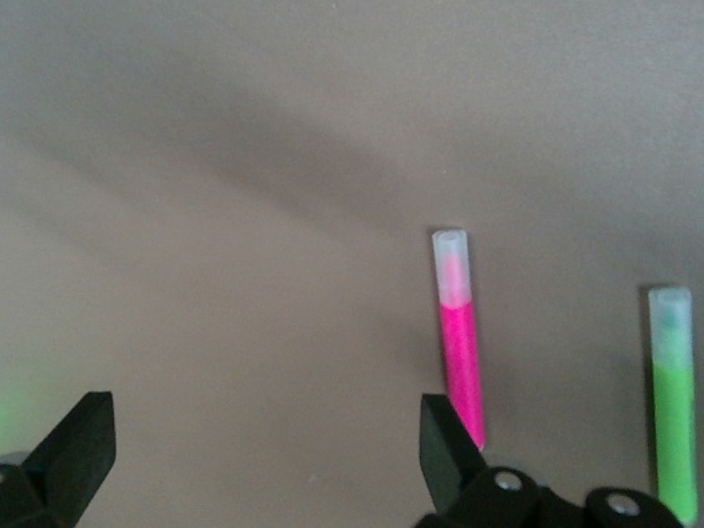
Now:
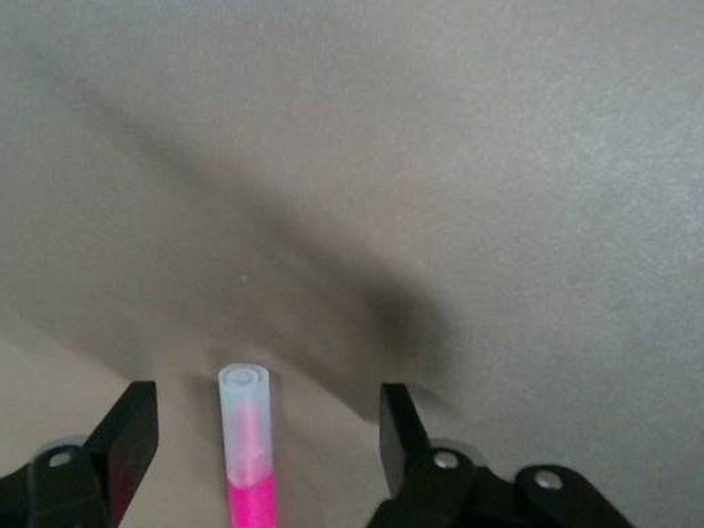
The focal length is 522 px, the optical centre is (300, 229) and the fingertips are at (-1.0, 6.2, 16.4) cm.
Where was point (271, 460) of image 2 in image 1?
[470, 292]
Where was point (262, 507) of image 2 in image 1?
[467, 325]
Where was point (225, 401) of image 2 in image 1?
[437, 252]
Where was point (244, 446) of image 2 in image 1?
[452, 281]
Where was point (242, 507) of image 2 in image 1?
[452, 323]
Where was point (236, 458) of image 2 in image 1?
[447, 288]
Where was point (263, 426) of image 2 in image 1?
[464, 270]
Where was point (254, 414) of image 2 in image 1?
[462, 265]
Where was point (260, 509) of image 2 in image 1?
[466, 327]
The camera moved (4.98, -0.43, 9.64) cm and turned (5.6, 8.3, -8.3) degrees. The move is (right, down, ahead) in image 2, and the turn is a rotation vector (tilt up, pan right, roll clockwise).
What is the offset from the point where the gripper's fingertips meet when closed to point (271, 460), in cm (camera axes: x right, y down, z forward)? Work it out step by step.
Same point in image 1: (470, 292)
Lens distortion: small
Without the rotation = (470, 292) rotated by (-5.6, -8.3, 8.3) degrees = (378, 360)
Parallax in x = 378 - 271 = 107 px
Pixels from centre = 378 - 300 = 78 px
Depth = (focal length × move right - pixels from centre × move ahead) / parallax = (522 × 4.98 - 78 × 9.64) / 107 = (2599.56 - 751.92) / 107 = 1847.64 / 107 = 17.3 cm
Right of the camera = (x - centre x) × depth / focal length = (271 - 300) × 17.3 / 522 = -1.0 cm
Down from the camera = (y - centre y) × depth / focal length = (460 - 229) × 17.3 / 522 = 7.7 cm
Offset = (right, down, depth) - fingertips = (-1.0, 7.7, 17.3) - (-1.0, 6.2, 16.4) = (0.0, 1.5, 0.9) cm
If I closed now, would that point be between the fingertips? maybe
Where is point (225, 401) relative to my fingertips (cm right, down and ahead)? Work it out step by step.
Same point in image 1: (437, 252)
Lens distortion: small
Without the rotation = (437, 252) rotated by (-5.6, -8.3, 8.3) degrees = (352, 316)
Parallax in x = 352 - 225 = 127 px
Pixels from centre = 352 - 300 = 52 px
Depth = (focal length × move right - pixels from centre × move ahead) / parallax = (522 × 4.98 - 52 × 9.64) / 127 = (2599.56 - 501.28) / 127 = 2098.28 / 127 = 16.5 cm
Right of the camera = (x - centre x) × depth / focal length = (225 - 300) × 16.5 / 522 = -2.4 cm
Down from the camera = (y - centre y) × depth / focal length = (401 - 229) × 16.5 / 522 = 5.4 cm
Offset = (right, down, depth) - fingertips = (-2.4, 5.4, 16.5) - (-1.0, 6.2, 16.4) = (-1.4, -0.8, 0.1) cm
If I closed now, would that point be between the fingertips? yes
